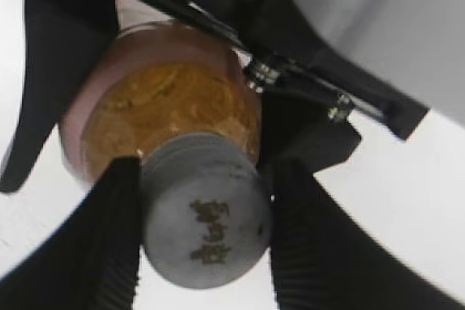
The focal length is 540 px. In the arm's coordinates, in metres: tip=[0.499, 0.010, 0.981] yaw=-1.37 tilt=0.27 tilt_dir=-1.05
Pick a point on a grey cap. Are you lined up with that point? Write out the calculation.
Grey cap: at (206, 215)
Spot straight below the gripper: (209, 203)
Offset right in the picture ≈ -0.003 m
Offset up in the picture ≈ 0.004 m
Picture right, in the arm's axes = (cos(yaw), sin(yaw)) = (cos(-1.37), sin(-1.37)) = (0.199, -0.980)
Picture up, in the arm's axes = (-sin(yaw), cos(yaw)) = (0.980, 0.199)
Move = offset right × picture right + offset up × picture up = -0.003 × (0.199, -0.980) + 0.004 × (0.980, 0.199) = (0.003, 0.004) m
Target = tip + move = (0.499, 0.010) + (0.003, 0.004) = (0.502, 0.014) m
Distance to move = √(0.003² + 0.004²) = 0.005 m
Lined up (within 0.02 m)? 0.005 < 0.02, so yes
